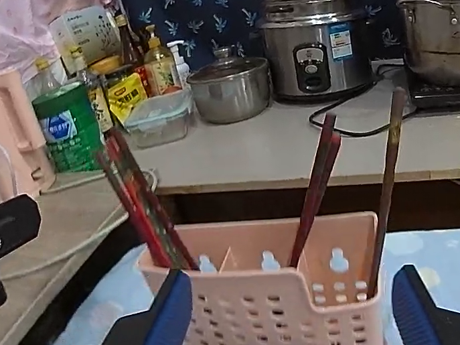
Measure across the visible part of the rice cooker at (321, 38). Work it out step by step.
Actual span ≈ 22.1 cm
Opposite edges: (264, 44), (364, 35)
Span in the image = √((364 - 264)² + (44 - 35)²) = 100 px
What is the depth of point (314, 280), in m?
0.35
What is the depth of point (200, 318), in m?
0.31
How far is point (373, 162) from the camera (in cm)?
62.9
